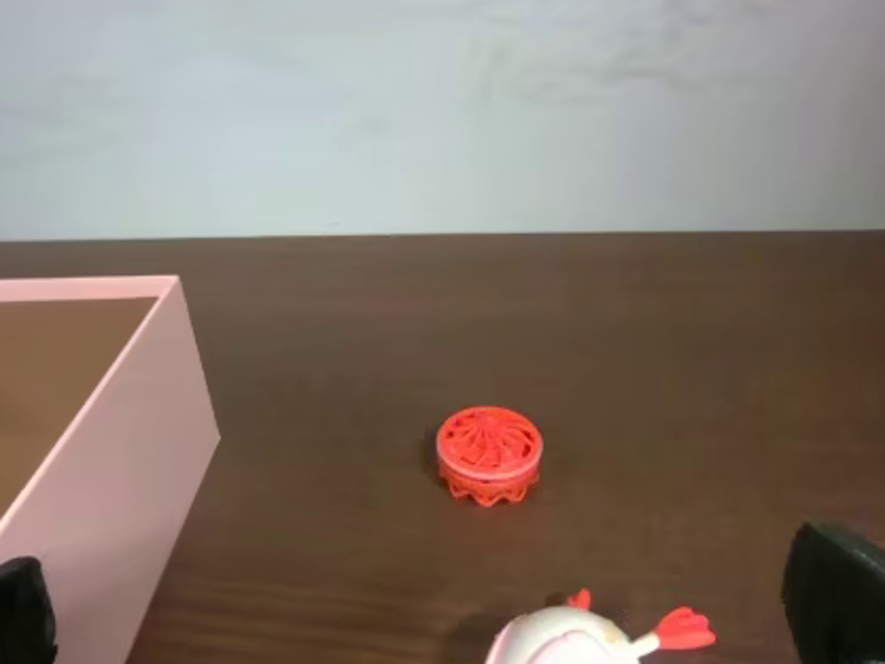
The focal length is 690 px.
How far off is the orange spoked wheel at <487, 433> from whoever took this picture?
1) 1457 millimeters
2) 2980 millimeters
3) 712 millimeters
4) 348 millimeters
4

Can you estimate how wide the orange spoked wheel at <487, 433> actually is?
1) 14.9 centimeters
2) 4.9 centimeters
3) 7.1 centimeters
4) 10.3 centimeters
2

